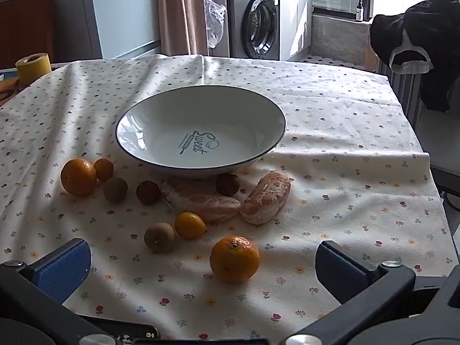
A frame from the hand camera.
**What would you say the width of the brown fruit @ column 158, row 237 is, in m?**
0.03 m

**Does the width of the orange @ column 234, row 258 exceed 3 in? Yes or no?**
No

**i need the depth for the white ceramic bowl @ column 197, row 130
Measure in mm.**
472 mm

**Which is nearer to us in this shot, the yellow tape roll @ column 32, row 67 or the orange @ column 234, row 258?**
The orange

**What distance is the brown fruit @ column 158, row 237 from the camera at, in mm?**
303 mm

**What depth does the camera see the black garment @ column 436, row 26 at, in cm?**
99 cm

